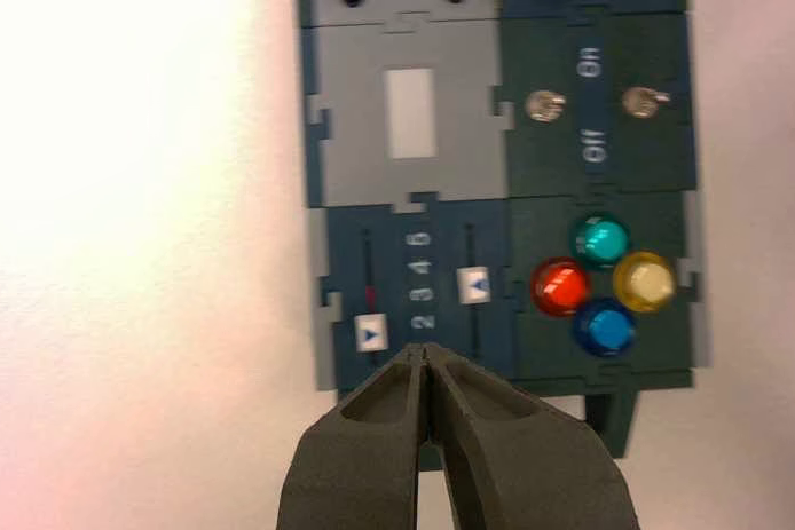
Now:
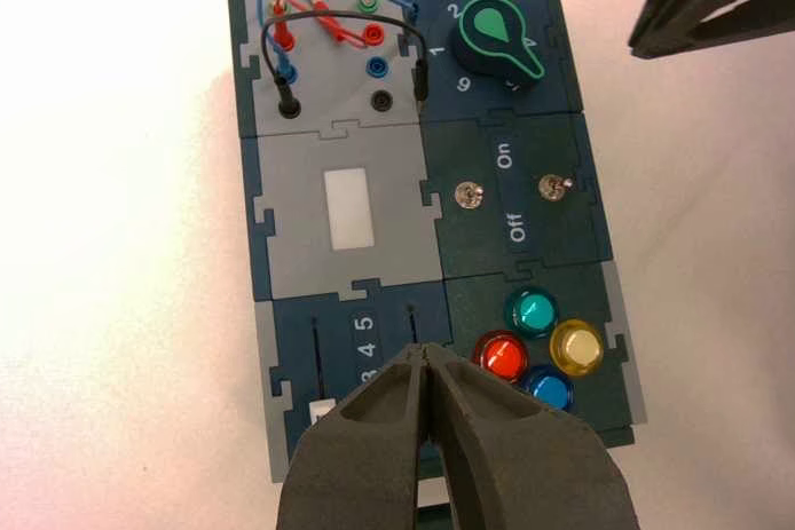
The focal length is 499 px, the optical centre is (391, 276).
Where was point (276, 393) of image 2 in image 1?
[324, 303]
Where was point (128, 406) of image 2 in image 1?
[180, 304]
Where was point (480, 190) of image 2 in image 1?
[560, 101]
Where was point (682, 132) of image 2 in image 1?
out of view
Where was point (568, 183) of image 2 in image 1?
[663, 98]
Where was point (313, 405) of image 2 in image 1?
[361, 319]
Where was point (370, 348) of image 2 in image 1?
[424, 265]
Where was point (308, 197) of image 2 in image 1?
[368, 98]
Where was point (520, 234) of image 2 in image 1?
[597, 153]
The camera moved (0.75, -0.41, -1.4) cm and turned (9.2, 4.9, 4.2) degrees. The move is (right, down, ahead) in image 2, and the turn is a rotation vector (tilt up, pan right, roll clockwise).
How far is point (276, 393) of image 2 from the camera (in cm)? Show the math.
Match in image 1: (324, 303)
Lens distortion: small
Without the rotation = (324, 303) rotated by (-9.2, -4.9, -4.2) degrees = (283, 393)
Disparity in x = 283 - 276 = 7 px, too small to triangulate
Depth ≈ 27.5 cm
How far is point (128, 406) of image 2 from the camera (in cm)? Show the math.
Match in image 1: (180, 304)
Lens distortion: small
Without the rotation = (180, 304) rotated by (-9.2, -4.9, -4.2) degrees = (127, 407)
Disparity in x = 127 - 128 = -1 px, too small to triangulate
Depth ≈ 34.7 cm
